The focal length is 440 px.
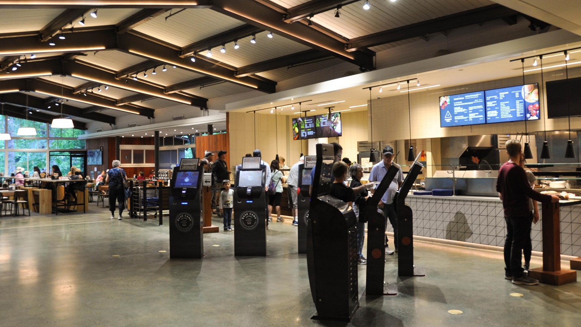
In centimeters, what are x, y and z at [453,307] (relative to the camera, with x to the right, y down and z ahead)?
(145, 128, 395)

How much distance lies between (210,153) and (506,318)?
23.3 ft

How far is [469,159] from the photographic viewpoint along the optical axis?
844 centimetres

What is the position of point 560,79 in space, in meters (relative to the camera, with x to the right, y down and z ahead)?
(4.91, -1.52, 8.03)

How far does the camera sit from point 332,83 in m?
10.2

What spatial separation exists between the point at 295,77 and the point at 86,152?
17.8 m

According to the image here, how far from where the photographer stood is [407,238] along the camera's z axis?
16.6 feet

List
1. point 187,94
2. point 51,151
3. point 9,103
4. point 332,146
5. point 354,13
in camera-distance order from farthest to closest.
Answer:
point 51,151
point 9,103
point 187,94
point 354,13
point 332,146

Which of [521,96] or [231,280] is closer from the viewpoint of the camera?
[231,280]

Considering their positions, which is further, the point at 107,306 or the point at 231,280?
the point at 231,280

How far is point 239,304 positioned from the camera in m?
4.12

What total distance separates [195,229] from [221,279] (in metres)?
1.38

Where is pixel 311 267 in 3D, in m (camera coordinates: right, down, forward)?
(0.18, 0.90, 3.82)

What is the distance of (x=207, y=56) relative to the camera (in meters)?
11.8

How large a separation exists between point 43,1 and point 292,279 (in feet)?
18.1

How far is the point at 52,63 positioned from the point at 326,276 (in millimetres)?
12541

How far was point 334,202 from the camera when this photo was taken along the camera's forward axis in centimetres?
368

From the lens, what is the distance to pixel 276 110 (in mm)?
13611

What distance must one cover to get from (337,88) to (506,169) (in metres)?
5.61

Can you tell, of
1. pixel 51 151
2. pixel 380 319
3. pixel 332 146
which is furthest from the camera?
pixel 51 151

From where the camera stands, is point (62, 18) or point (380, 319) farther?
point (62, 18)

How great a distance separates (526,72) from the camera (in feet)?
27.2

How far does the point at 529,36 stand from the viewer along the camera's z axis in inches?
266
